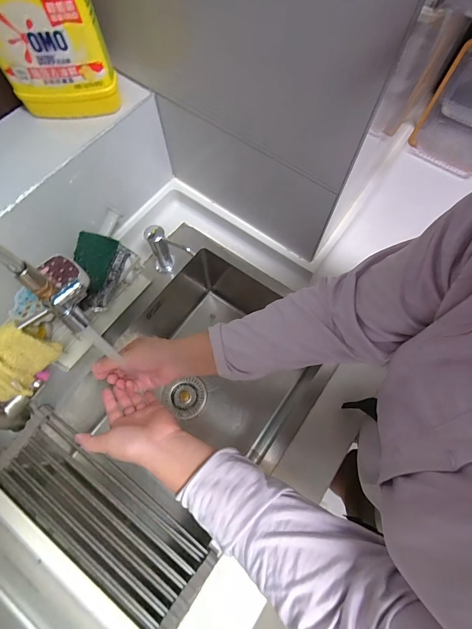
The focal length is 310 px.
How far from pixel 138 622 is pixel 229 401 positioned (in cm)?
42.5

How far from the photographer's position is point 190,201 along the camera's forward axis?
697 mm

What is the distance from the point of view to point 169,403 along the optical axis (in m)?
0.777

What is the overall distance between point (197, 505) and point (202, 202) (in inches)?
22.73

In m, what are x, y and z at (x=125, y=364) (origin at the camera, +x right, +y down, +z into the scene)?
(-0.151, 0.068, 0.428)

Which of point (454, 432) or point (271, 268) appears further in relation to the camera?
point (271, 268)

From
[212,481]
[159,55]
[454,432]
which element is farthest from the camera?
[159,55]

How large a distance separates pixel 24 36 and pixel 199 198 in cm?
35.7

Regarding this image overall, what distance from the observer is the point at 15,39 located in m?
0.396

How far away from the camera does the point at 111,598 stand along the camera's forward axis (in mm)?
453

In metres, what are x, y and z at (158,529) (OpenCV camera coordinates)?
(-0.122, 0.338, 0.491)

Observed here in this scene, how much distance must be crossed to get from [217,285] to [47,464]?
544mm

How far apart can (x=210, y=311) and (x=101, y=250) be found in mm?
376

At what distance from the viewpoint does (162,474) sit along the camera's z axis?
0.348 metres

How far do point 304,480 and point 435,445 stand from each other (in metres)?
0.308

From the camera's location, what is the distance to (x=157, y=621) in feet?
1.461

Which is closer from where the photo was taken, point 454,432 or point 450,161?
point 454,432

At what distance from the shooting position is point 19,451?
1.737 ft

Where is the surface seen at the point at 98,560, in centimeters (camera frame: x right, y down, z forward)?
(-20.7, 37.0, 47.2)

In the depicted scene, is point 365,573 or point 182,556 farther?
point 182,556

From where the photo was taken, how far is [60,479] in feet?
1.691

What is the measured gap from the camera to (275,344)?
39.1cm

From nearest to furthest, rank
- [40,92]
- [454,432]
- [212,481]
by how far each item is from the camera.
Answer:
[454,432] → [212,481] → [40,92]
